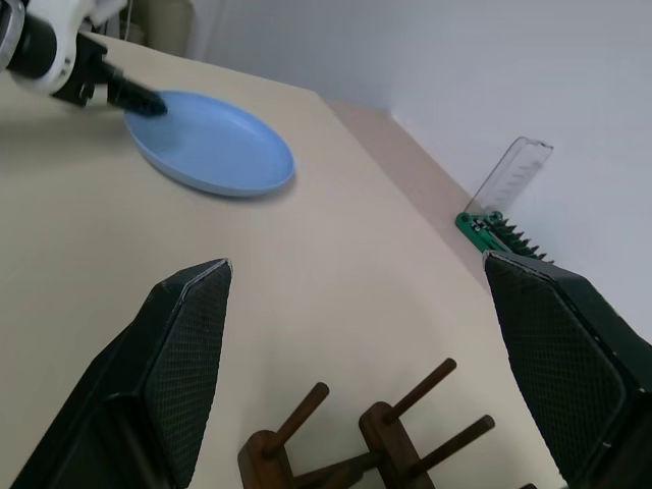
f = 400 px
- the green bit tray z-depth: 61.1 centimetres
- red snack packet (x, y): not in view
